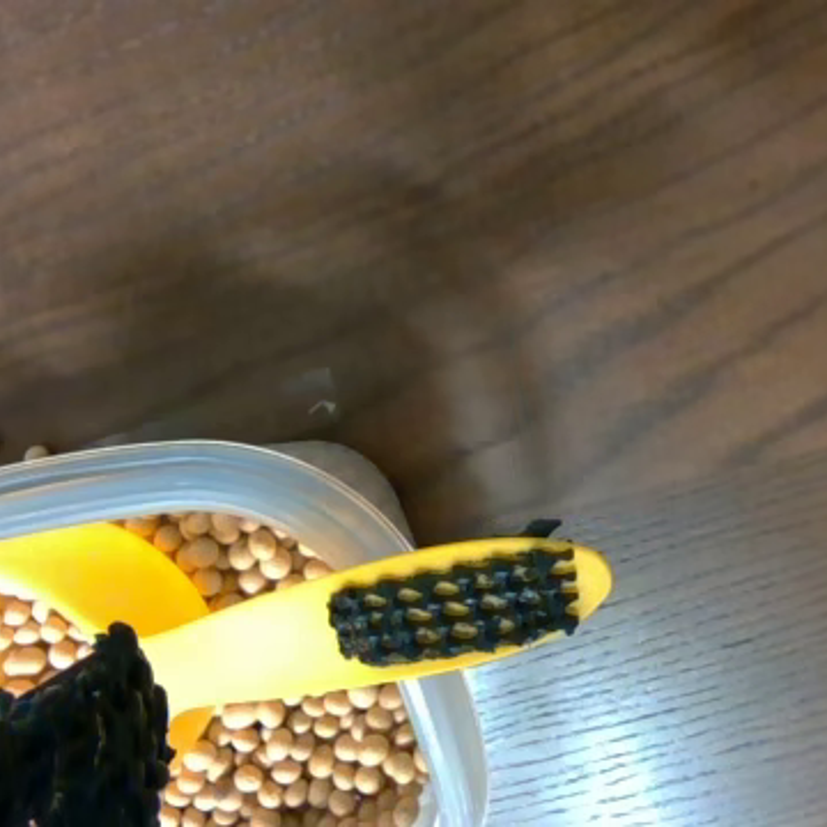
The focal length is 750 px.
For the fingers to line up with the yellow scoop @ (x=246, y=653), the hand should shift 4 cm to the left.
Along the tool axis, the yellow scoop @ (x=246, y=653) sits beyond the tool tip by 3 cm.
